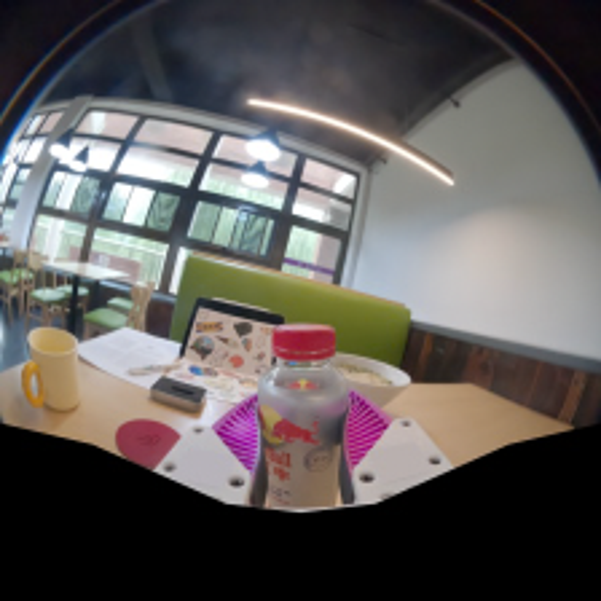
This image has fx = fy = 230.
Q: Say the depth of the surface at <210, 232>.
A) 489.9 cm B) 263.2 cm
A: B
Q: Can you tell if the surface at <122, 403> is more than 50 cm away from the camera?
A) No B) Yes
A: A
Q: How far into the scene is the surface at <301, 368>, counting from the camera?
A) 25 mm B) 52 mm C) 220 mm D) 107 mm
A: D
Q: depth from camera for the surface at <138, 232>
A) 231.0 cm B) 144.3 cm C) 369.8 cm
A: A
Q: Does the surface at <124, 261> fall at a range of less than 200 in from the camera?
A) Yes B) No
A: A
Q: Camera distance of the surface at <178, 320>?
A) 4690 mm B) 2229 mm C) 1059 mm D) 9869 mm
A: C
